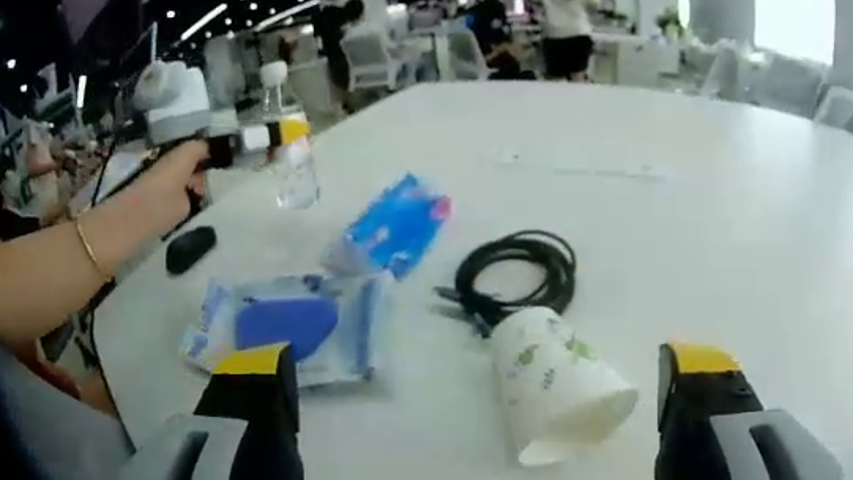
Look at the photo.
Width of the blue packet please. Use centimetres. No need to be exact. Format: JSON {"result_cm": 8}
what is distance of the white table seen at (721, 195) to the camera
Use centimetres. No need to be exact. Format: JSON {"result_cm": 36}
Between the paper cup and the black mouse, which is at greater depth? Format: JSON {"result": "black mouse"}
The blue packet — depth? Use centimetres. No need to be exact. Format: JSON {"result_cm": 34}
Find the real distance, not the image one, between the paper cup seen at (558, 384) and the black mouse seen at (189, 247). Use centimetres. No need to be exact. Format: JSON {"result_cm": 48}
